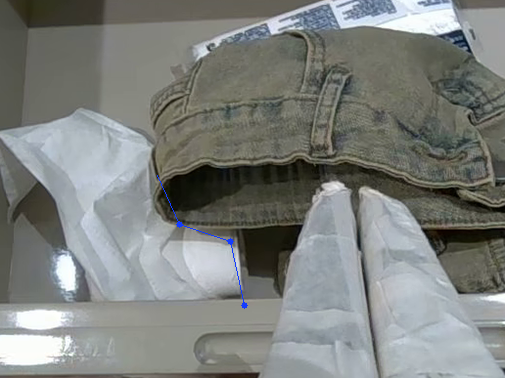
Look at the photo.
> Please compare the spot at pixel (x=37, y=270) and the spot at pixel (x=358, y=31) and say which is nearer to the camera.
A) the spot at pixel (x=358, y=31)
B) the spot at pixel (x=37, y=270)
A)
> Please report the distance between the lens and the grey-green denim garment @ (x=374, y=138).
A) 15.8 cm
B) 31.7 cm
B)
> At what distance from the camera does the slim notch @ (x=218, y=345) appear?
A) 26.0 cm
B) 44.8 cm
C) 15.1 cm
A)
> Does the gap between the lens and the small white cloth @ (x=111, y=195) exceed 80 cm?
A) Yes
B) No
B)
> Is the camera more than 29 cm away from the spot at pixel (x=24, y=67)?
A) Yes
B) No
A)
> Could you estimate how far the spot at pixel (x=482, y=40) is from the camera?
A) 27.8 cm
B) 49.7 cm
B)
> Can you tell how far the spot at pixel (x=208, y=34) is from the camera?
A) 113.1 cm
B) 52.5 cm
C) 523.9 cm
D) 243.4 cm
B)
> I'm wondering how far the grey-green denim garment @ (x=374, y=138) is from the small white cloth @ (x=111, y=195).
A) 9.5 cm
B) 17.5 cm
B)
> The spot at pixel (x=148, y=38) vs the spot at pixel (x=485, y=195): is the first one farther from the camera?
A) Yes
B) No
A)
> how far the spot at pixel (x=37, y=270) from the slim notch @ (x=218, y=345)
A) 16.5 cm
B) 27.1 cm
B)
